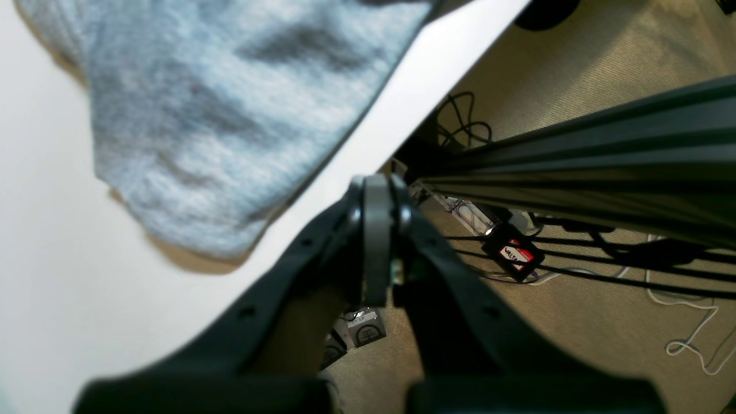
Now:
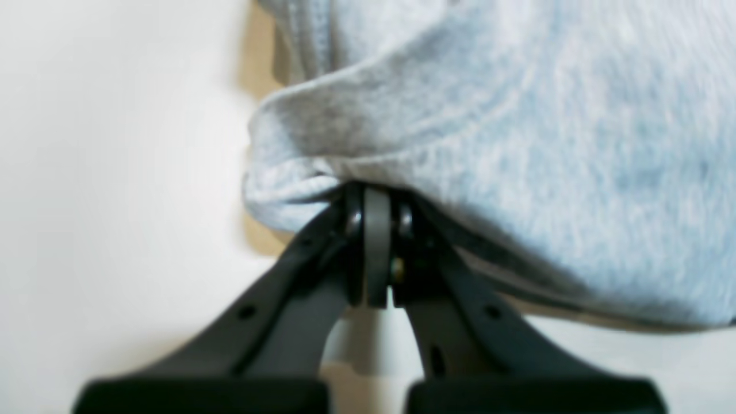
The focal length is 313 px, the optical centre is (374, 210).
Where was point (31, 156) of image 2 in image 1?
out of view
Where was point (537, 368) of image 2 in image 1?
on the gripper
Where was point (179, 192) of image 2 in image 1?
out of view
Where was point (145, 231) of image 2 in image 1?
out of view
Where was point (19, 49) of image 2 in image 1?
out of view
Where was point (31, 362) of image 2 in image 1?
out of view
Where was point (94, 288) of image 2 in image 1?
out of view
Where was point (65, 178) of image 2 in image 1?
out of view
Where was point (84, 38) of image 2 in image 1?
out of view
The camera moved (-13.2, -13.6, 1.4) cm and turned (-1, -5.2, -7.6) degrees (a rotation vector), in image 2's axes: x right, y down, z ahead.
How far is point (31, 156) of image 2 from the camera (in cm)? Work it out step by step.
Same point in image 1: out of view, so can't triangulate
Estimated depth ≈ 13.1 cm
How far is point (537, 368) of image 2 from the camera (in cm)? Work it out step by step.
Same point in image 1: it moves with the camera, so can't triangulate
Estimated depth ≈ 5.1 cm
